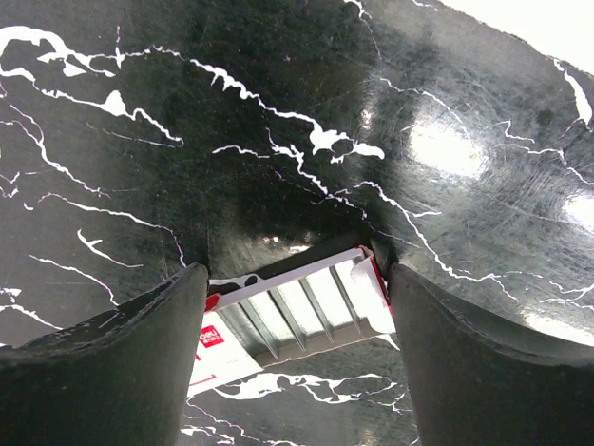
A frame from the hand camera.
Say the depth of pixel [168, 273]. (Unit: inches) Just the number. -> 6.1
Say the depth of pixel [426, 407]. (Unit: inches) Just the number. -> 4.1
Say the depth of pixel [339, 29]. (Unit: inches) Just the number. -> 4.4
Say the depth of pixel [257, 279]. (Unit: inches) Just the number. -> 6.1
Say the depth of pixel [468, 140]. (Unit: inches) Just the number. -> 4.9
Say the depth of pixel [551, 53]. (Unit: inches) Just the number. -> 4.4
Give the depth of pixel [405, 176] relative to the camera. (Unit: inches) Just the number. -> 5.2
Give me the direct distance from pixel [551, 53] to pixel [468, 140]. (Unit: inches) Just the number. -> 1.3
